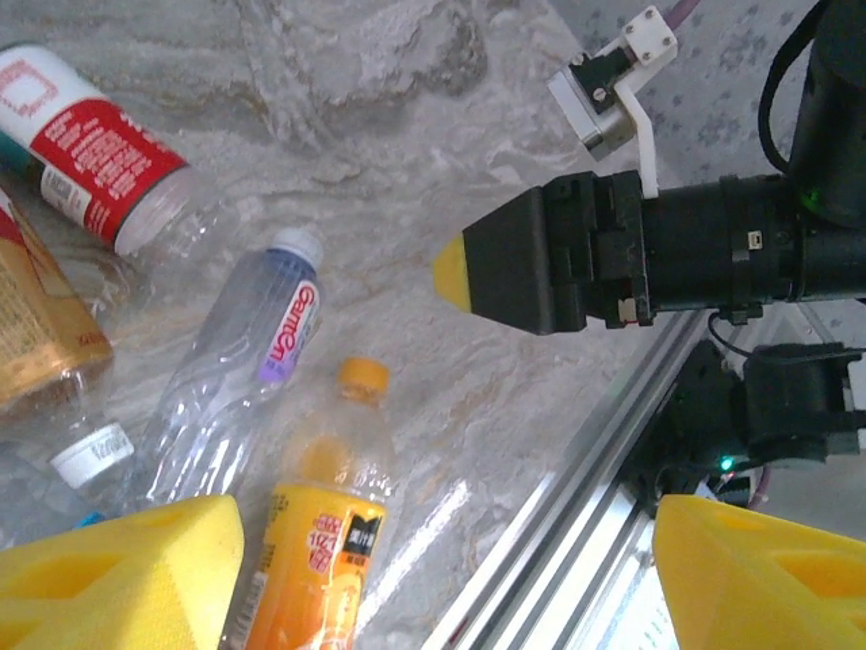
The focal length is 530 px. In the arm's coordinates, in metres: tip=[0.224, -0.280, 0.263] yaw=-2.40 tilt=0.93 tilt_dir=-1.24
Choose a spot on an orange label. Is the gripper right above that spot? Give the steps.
Orange label: pixel (320, 535)
Where the gripper would land: (240, 531)
Offset right in the picture ≈ 0.030 m
Offset up in the picture ≈ -0.002 m
Picture right, in the arm's axes = (cos(yaw), sin(yaw)) = (cos(-2.40), sin(-2.40)) = (-0.737, -0.675)
Picture up, in the arm's axes = (-sin(yaw), cos(yaw)) = (0.675, -0.737)
Move = offset right × picture right + offset up × picture up = 0.030 × (-0.737, -0.675) + (-0.002) × (0.675, -0.737) = (-0.023, -0.019) m
Goal = tip + move = (0.224, -0.280) + (-0.023, -0.019) = (0.201, -0.299) m
Length of the move = √((-0.023)² + (-0.019)²) = 0.030 m
Lined up (within 0.02 m)? 0.030 ≥ 0.02, so no
